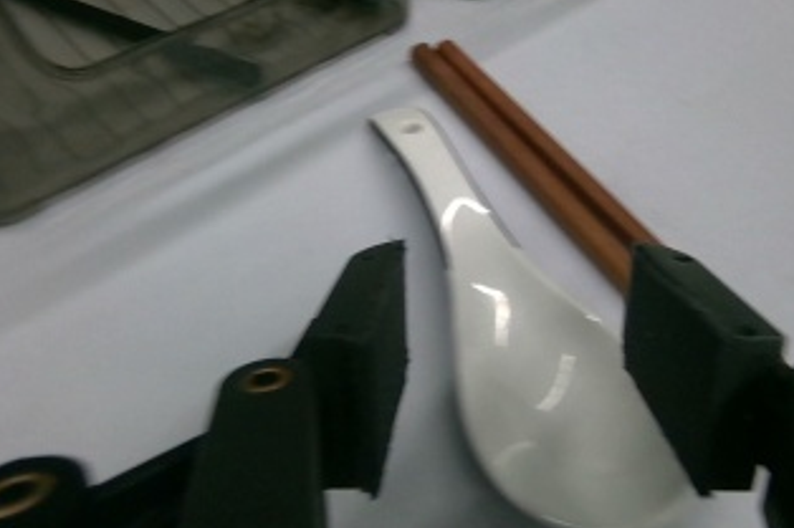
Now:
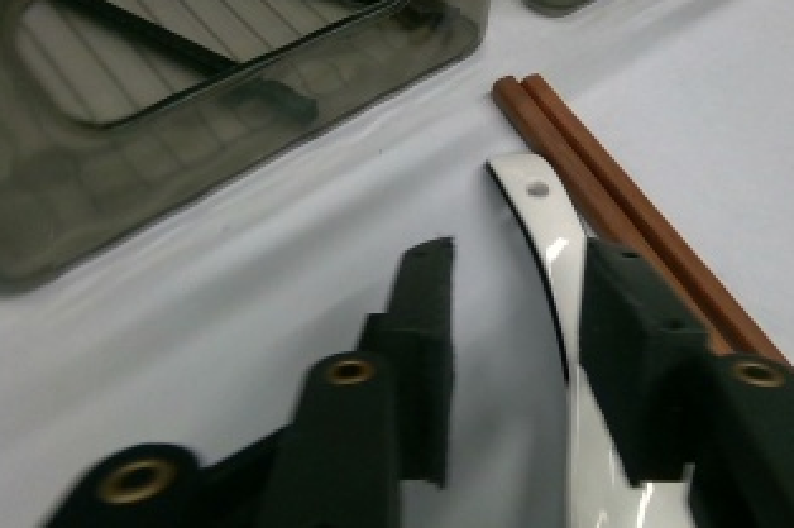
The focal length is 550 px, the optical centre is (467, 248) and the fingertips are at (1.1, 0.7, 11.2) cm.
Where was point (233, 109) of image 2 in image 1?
[184, 73]
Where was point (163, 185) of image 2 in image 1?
[128, 137]
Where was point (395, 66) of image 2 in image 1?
[328, 38]
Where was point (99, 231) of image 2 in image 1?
[78, 172]
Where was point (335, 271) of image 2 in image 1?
[279, 201]
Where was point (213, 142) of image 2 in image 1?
[170, 100]
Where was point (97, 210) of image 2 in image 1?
[72, 156]
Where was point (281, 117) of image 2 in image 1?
[228, 80]
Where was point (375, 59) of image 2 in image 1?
[308, 31]
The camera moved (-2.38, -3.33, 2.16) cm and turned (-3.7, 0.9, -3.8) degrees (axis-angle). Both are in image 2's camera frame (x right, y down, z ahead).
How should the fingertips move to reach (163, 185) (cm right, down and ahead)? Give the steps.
Match in image 1: (128, 137)
Lens distortion: small
Without the rotation = (128, 137) rotated by (3.7, -0.9, 3.8) degrees = (120, 75)
Shift in y = 75 - 185 = -110 px
Pixels from centre = 75 - 248 = -173 px
Depth = (focal length * move down - pixels from centre * move ahead) / shift = (550 * (-3.33) - (-173) * 2.16) / (-110) = (-1831.5 - (-373.68)) / (-110) = -1457.82 / (-110) = 13.3 cm
Right of the camera = (x - centre x) * depth / focal length = (163 - 467) * 13.3 / 550 = -7.4 cm
Down from the camera = (y - centre y) * depth / focal length = (185 - 248) * 13.3 / 550 = -1.5 cm
Offset = (right, down, depth) - fingertips = (-7.4, -1.5, 13.3) - (1.1, 0.7, 11.2) = (-8.5, -2.2, 2.1) cm
Between the fingers? no
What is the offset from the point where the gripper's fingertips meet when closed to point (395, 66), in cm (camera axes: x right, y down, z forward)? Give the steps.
Match in image 1: (328, 38)
Lens distortion: small
Without the rotation = (328, 38) rotated by (3.7, -0.9, 3.8) degrees = (331, -14)
Shift in y = -14 - 66 = -80 px
Pixels from centre = -14 - 248 = -262 px
Depth = (focal length * move down - pixels from centre * move ahead) / shift = (550 * (-3.33) - (-262) * 2.16) / (-80) = (-1831.5 - (-565.92)) / (-80) = -1265.58 / (-80) = 15.8 cm
Right of the camera = (x - centre x) * depth / focal length = (395 - 467) * 15.8 / 550 = -2.1 cm
Down from the camera = (y - centre y) * depth / focal length = (66 - 248) * 15.8 / 550 = -5.2 cm
Offset = (right, down, depth) - fingertips = (-2.1, -5.2, 15.8) - (1.1, 0.7, 11.2) = (-3.2, -5.9, 4.6) cm
Between the fingers? no
